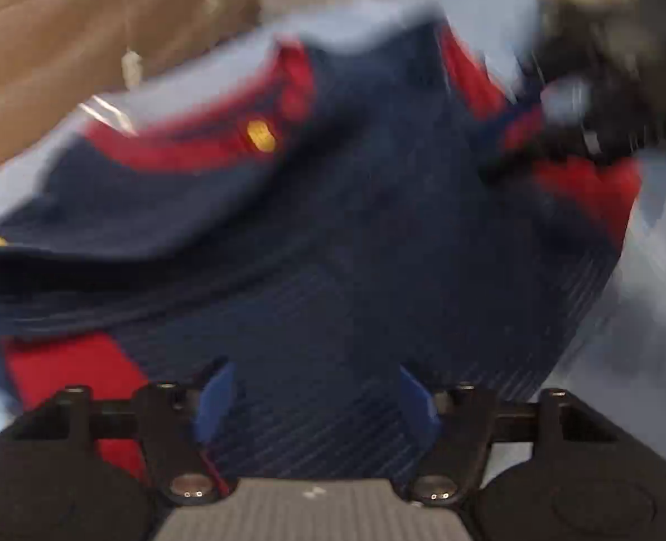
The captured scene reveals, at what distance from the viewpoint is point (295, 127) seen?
0.796ft

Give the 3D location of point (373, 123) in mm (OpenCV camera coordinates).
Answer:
(27, -95, 257)

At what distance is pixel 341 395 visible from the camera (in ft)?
0.583

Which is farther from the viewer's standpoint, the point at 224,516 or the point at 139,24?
the point at 139,24

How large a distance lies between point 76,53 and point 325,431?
0.865 meters

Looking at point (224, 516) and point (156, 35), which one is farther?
point (156, 35)

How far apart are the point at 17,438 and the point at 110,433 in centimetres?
2.3

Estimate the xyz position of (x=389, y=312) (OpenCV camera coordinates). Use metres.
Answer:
(0.028, 0.021, 0.205)

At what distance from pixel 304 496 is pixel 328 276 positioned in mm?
154

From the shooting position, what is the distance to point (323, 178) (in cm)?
23.4

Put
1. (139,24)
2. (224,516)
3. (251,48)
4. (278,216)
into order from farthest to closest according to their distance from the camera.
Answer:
(139,24)
(251,48)
(278,216)
(224,516)

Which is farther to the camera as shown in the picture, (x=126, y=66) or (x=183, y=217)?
(x=126, y=66)

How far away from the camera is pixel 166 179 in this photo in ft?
0.719

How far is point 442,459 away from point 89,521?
6.2cm

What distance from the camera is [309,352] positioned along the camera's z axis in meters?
0.189

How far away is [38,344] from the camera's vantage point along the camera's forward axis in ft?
0.522

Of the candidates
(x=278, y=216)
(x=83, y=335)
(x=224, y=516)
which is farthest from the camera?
(x=278, y=216)

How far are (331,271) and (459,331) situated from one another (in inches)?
2.87

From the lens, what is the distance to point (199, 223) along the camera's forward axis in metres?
0.200

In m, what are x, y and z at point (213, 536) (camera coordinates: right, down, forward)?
(-0.017, 0.038, 0.049)

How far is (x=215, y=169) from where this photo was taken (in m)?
0.226

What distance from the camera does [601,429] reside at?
0.242 ft

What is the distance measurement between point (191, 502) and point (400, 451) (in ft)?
0.413
